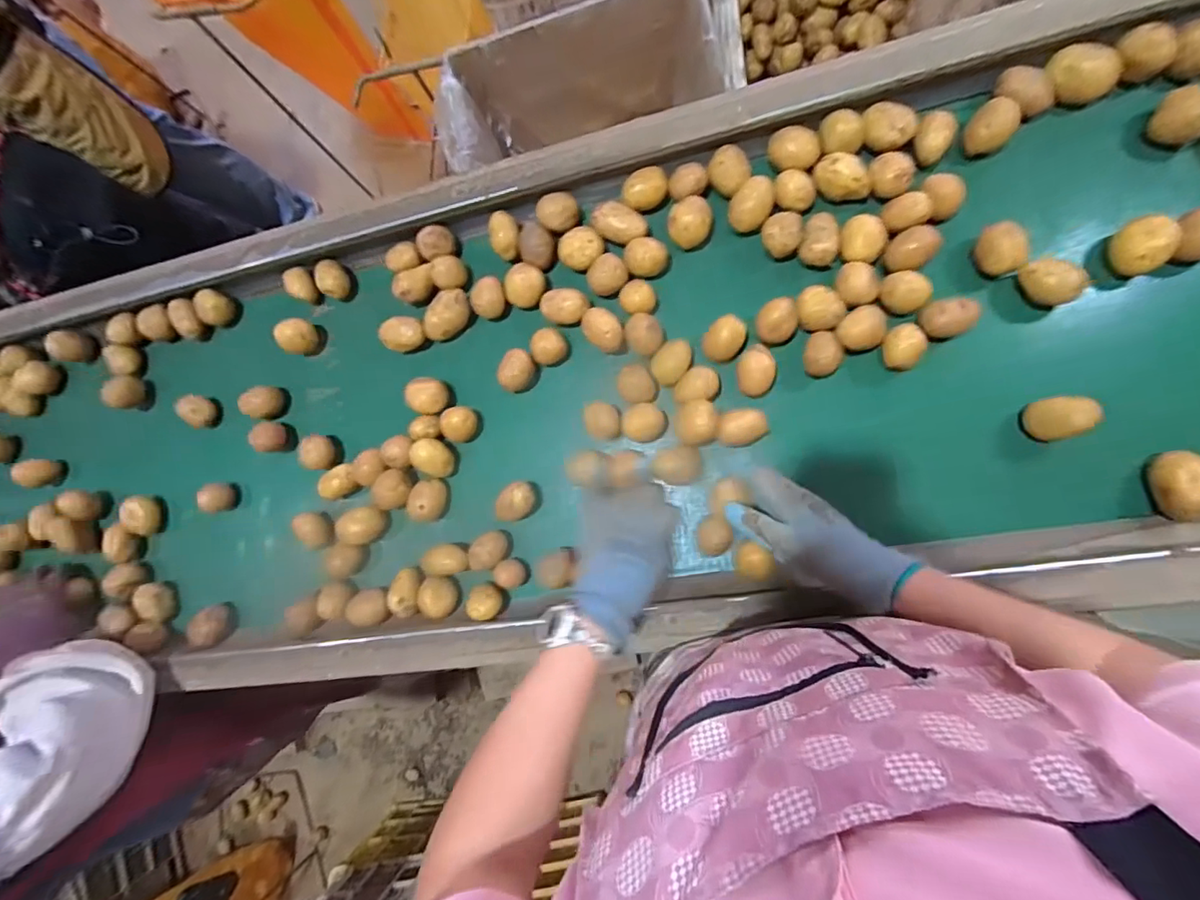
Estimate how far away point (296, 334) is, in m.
0.664
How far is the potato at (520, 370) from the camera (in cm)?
62.7
